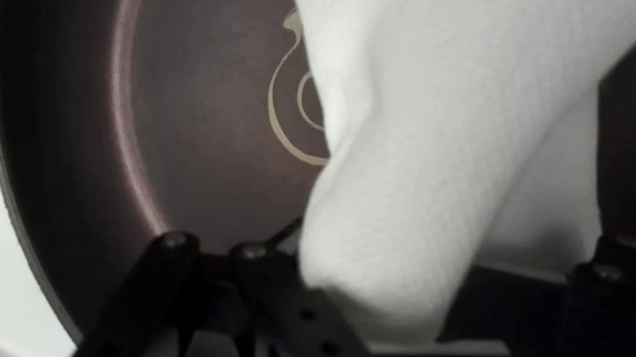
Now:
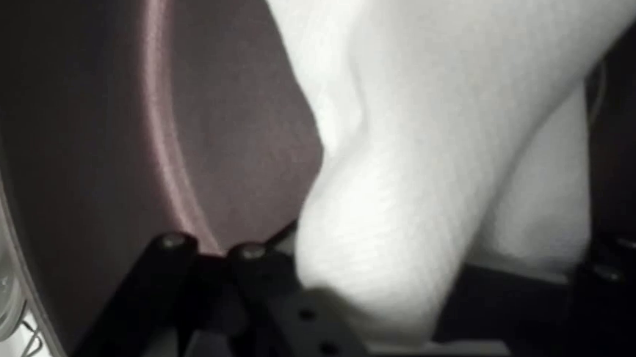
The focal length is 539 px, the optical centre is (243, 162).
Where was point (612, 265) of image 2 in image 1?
on the gripper
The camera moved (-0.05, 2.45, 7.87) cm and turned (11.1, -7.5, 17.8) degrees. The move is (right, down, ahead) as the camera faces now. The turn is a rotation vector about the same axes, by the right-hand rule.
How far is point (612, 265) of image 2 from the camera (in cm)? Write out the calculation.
In image 1: it moves with the camera, so can't triangulate
Estimated depth ≈ 11.7 cm
